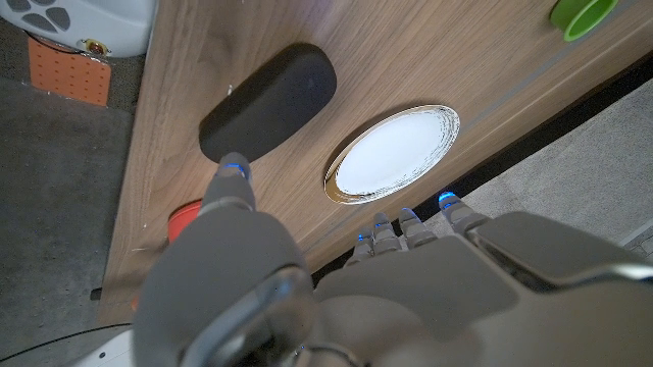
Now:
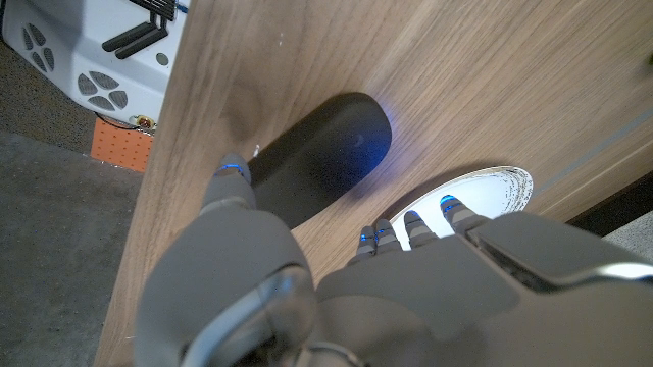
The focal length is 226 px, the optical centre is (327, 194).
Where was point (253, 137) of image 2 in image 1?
[226, 78]
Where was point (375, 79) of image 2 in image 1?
[323, 30]
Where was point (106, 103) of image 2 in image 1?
[44, 22]
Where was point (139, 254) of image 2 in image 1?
[138, 177]
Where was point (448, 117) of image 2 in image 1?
[386, 63]
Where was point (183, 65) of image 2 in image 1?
[164, 19]
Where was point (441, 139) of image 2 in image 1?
[382, 81]
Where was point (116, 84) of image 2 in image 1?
[54, 0]
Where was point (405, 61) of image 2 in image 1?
[346, 16]
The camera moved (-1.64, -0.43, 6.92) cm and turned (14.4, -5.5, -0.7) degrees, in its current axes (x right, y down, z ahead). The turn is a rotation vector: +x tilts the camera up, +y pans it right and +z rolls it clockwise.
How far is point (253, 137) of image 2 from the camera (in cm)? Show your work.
Match in image 1: (226, 78)
Lens distortion: small, but non-square pixels can throw off triangulation
Depth by eye: about 17.2 cm
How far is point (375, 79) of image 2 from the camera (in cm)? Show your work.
Match in image 1: (323, 30)
Lens distortion: small, but non-square pixels can throw off triangulation
Depth by eye: about 16.6 cm
